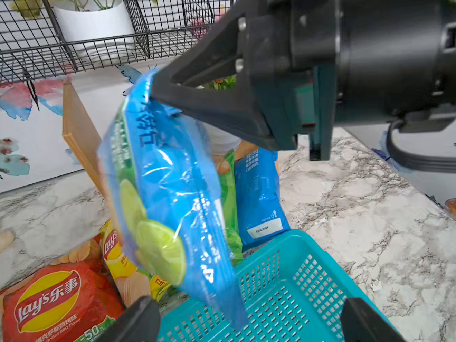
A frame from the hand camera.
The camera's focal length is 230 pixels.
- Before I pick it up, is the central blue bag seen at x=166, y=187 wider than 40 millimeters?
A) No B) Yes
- B)
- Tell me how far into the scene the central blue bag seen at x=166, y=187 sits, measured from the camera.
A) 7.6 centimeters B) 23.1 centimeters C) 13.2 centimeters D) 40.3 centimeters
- C)
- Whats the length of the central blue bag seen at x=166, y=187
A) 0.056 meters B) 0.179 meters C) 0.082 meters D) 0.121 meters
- D)
